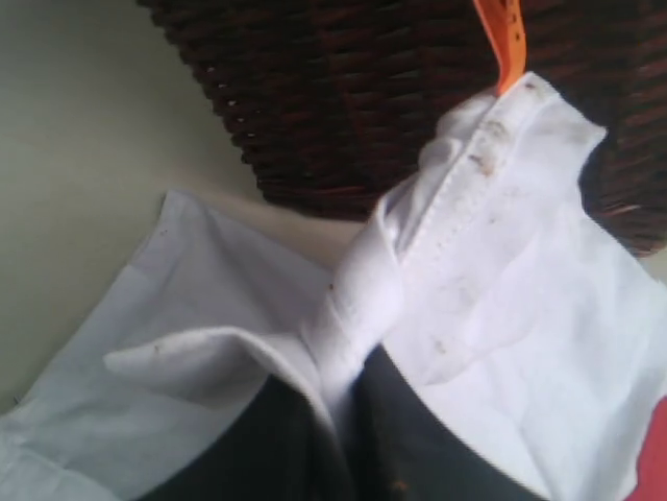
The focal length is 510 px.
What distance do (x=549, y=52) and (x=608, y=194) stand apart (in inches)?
3.89

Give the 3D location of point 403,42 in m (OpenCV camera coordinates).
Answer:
(0.031, -0.081, 0.222)

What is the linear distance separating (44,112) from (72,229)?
195 mm

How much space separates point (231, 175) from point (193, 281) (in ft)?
0.336

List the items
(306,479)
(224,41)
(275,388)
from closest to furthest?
(306,479)
(275,388)
(224,41)

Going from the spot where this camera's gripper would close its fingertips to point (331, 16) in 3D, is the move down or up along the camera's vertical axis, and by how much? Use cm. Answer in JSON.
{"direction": "up", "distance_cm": 12.5}

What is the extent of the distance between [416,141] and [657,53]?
0.369 feet

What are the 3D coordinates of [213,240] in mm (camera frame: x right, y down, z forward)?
(-89, 8, 384)

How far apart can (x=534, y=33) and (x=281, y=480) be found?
192 millimetres

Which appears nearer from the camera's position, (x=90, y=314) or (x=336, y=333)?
(x=336, y=333)

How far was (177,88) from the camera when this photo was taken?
0.522 metres

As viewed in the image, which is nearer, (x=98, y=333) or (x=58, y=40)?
(x=98, y=333)

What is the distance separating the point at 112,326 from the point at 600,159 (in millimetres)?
321

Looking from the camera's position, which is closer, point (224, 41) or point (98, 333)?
point (224, 41)

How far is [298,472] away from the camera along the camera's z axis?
0.067 m

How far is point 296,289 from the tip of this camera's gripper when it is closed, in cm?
22.0

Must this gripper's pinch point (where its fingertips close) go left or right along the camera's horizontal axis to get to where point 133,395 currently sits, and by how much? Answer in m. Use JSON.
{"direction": "left", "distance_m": 0.123}

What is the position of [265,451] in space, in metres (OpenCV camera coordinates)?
(-0.009, 0.031, 0.072)

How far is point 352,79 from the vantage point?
0.818 feet

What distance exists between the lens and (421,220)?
0.385 ft

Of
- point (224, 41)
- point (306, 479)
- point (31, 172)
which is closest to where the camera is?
point (306, 479)

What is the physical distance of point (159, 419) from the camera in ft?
0.996

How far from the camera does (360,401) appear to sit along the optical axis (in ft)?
0.291

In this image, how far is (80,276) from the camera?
39.9 centimetres

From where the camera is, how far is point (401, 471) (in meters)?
0.066

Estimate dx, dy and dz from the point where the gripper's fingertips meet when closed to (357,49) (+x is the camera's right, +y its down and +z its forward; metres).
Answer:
(0.010, -0.115, 0.112)

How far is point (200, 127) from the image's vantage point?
18.72 inches
